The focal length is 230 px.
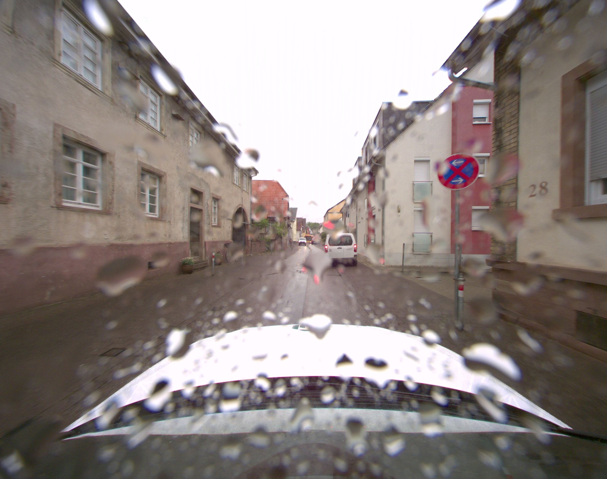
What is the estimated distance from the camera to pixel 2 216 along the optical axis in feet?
12.6

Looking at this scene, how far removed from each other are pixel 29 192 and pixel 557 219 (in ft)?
29.2

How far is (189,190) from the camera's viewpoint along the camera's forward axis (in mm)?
9658

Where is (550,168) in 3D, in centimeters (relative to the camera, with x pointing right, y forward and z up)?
(369, 345, 105)

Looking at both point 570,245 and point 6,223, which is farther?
point 6,223

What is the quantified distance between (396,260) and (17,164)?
13.7 metres

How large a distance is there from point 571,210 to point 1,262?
879 cm

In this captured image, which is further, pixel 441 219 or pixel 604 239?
pixel 441 219

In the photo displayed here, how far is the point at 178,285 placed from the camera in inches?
271

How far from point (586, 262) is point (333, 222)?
55.8m

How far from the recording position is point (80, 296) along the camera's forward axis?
16.7 ft

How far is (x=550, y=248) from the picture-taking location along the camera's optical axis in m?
3.43

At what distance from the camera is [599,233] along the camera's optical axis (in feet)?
9.40

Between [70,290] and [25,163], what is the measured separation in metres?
2.57

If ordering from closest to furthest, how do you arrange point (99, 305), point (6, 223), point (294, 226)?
point (6, 223), point (99, 305), point (294, 226)

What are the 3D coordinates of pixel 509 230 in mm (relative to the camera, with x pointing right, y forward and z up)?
(3612, 4067, 126)

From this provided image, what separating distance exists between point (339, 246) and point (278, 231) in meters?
15.3

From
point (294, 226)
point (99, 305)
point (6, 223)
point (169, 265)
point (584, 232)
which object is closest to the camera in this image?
point (584, 232)

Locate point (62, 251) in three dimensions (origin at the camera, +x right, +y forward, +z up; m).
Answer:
(-5.09, 4.72, -0.28)

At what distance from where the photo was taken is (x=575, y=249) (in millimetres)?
3121

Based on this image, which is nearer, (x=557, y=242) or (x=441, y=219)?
(x=557, y=242)

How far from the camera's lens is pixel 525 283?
3797 millimetres

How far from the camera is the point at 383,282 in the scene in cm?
760
